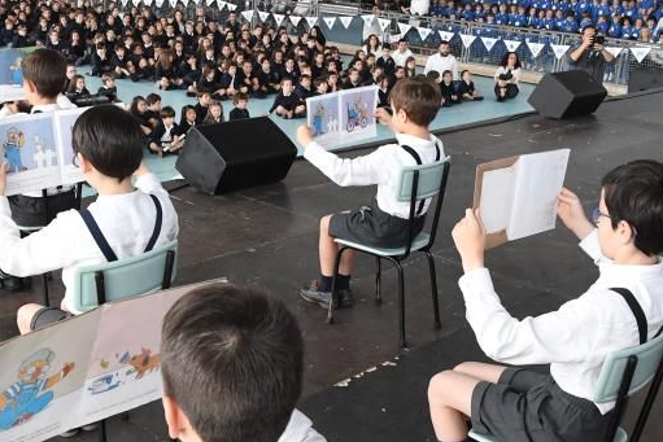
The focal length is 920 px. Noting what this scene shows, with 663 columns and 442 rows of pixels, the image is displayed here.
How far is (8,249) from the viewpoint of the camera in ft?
9.27

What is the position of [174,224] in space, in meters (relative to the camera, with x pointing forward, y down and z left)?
(3.18, 0.01, 0.55)

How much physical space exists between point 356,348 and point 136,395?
1929mm

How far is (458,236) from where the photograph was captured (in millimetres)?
2513

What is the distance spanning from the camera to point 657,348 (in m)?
2.40

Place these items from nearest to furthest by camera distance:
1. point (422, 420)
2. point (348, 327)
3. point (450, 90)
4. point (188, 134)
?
point (422, 420)
point (348, 327)
point (188, 134)
point (450, 90)

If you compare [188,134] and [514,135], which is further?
[514,135]

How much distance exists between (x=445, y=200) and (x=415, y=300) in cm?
181

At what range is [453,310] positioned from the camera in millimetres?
4590

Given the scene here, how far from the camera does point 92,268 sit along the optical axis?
284 cm

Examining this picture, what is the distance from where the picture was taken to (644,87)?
12923 mm

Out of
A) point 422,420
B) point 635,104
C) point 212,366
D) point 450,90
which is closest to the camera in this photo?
point 212,366

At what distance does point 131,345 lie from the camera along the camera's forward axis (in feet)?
6.94

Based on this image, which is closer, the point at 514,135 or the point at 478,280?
the point at 478,280

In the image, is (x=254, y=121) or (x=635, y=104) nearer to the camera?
(x=254, y=121)

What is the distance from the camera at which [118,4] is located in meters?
19.6

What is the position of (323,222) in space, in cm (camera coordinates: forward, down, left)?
(440, 1, 4)

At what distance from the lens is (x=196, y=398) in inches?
51.5

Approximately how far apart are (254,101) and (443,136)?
5.25 metres

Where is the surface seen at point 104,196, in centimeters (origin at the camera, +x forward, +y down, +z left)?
(299, -8, 74)

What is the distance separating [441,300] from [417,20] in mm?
11402

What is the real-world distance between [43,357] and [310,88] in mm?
10681

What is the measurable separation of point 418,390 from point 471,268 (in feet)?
4.65
